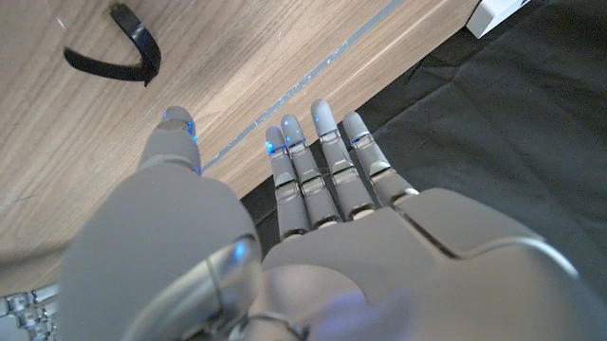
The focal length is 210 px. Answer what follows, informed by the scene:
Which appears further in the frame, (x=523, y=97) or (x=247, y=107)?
(x=523, y=97)

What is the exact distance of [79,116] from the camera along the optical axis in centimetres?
19.7

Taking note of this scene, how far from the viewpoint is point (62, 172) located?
23.7 centimetres

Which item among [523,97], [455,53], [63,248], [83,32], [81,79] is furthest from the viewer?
[455,53]

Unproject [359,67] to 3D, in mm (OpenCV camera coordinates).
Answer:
(116, -190, 402)

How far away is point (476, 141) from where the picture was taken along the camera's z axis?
1.588 feet

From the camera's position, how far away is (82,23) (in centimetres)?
14.8

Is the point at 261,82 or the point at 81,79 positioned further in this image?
the point at 261,82

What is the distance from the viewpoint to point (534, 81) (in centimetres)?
45.7

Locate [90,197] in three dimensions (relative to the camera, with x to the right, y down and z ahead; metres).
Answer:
(-0.290, 0.027, 0.294)

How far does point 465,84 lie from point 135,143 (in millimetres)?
672

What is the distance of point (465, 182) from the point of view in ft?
1.595

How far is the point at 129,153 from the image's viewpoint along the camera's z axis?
0.879 feet

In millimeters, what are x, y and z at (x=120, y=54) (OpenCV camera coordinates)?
(-148, -93, 175)

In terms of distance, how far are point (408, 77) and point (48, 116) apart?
662 mm

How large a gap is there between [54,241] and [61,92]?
29.1 centimetres

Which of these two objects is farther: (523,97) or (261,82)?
(523,97)

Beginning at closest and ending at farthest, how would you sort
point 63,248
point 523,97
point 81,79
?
point 81,79, point 63,248, point 523,97

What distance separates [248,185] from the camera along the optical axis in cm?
60.1

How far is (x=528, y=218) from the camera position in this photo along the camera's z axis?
43.6 cm

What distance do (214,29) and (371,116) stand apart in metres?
0.480

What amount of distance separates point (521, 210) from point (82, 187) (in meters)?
0.763

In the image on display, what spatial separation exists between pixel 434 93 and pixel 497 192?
0.253 meters
